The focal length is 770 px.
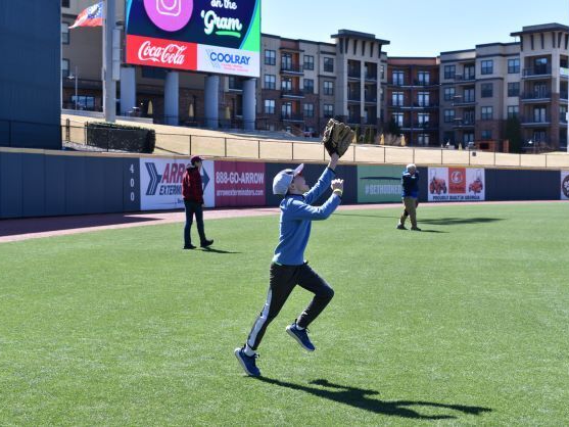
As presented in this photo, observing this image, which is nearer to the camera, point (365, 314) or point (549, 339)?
point (549, 339)

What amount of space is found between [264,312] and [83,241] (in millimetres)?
13189

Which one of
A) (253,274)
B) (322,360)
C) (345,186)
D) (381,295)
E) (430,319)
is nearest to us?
(322,360)

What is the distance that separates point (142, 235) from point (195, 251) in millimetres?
4814

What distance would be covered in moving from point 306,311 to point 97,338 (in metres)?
2.44

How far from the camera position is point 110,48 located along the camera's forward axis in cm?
3170

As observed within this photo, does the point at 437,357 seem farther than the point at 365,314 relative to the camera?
No

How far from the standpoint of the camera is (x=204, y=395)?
626cm

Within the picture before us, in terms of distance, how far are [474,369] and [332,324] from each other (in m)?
2.42

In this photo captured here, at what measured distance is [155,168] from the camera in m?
33.3

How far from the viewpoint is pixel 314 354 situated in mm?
7665

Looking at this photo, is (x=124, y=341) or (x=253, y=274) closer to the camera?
(x=124, y=341)

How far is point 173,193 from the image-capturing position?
111ft

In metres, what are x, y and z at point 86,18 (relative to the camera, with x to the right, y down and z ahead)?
(-11.94, -11.73, 46.76)

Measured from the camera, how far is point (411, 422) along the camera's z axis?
18.3 ft

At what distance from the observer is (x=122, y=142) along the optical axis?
112ft

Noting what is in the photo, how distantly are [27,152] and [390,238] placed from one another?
1394 cm

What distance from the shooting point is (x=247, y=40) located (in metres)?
61.4

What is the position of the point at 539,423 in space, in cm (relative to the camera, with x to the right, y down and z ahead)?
(184, 151, 553)

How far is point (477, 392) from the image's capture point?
20.7 feet

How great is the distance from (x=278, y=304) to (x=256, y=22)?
187ft

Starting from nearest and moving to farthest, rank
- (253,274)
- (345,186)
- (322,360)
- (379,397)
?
1. (379,397)
2. (322,360)
3. (253,274)
4. (345,186)

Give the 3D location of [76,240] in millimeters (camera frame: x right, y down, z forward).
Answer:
(-5276, 686, 19653)
